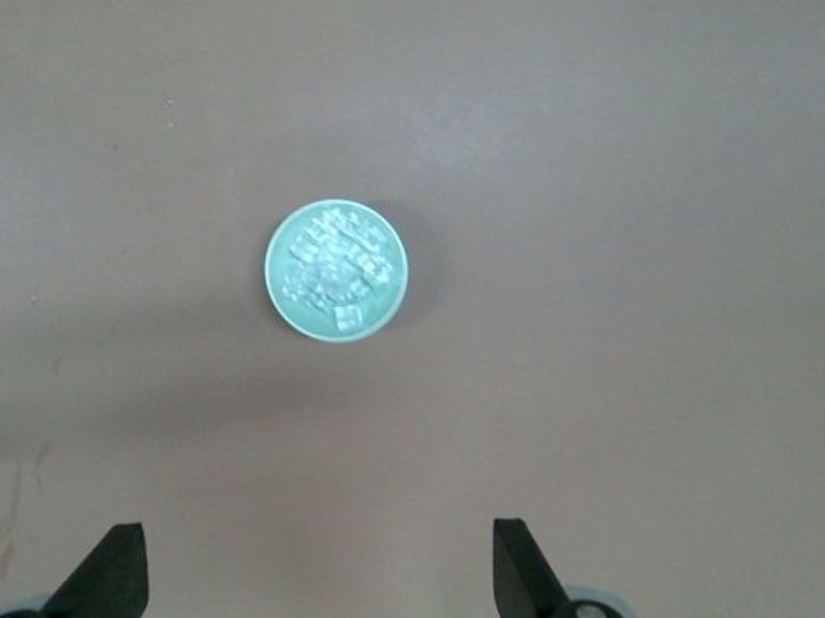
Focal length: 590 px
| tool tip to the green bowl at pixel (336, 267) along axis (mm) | 423 |
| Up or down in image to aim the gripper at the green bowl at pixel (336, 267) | up |
